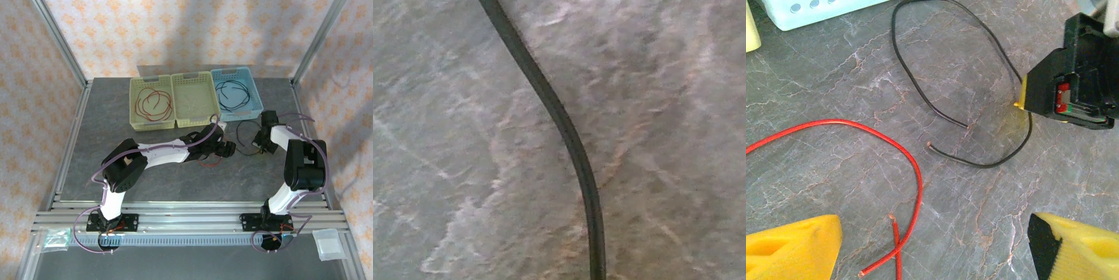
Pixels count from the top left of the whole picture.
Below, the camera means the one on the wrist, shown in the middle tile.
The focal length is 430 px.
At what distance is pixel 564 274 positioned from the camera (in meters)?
0.095

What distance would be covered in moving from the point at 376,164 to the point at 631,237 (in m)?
0.058

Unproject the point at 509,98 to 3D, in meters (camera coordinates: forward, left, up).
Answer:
(0.091, 0.010, 0.009)

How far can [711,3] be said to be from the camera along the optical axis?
0.274 ft

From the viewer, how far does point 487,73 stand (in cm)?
9.1

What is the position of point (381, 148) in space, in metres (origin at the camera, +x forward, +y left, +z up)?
(0.096, 0.039, -0.002)

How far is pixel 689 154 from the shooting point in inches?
3.46

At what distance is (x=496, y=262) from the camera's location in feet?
0.316

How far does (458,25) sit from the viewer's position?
91 mm

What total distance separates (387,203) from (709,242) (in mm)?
72

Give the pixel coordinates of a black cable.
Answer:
(545, 97)

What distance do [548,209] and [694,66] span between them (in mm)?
44

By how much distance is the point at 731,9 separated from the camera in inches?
3.27

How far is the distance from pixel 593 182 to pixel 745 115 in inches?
1.38

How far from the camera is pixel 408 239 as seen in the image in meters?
0.098
